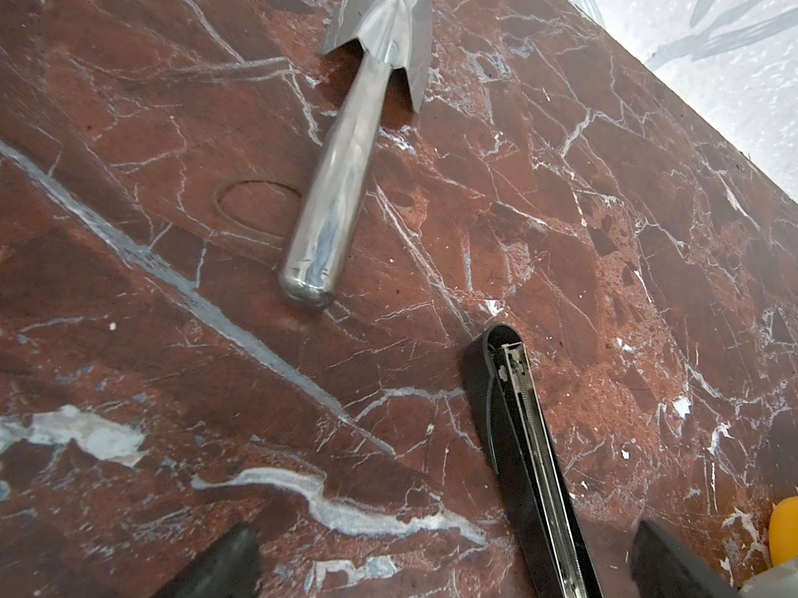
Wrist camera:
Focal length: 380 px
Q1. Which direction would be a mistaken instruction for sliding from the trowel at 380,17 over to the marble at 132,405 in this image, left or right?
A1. Right.

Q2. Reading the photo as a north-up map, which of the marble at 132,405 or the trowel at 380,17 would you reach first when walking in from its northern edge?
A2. The trowel.

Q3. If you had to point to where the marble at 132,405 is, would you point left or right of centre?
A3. Left.

